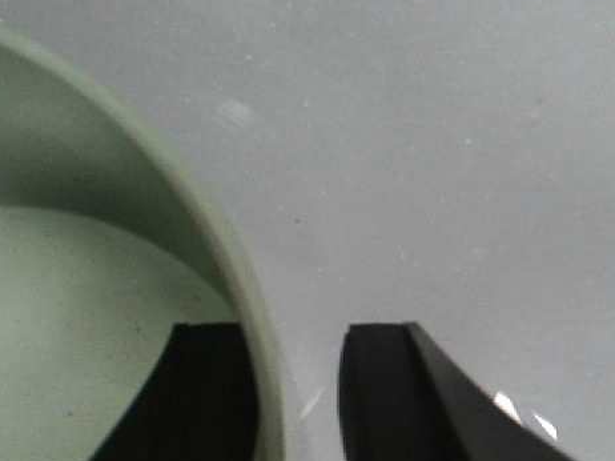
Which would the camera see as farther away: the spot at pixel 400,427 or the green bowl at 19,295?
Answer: That would be the green bowl at 19,295.
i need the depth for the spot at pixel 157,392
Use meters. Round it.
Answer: Around 0.09 meters.
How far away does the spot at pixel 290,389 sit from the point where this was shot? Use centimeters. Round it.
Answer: Approximately 16 centimeters.
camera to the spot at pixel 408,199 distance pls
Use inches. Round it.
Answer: Maybe 6 inches.
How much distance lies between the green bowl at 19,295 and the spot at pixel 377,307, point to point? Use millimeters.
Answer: About 85 millimeters.
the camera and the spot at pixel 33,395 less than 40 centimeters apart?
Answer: yes
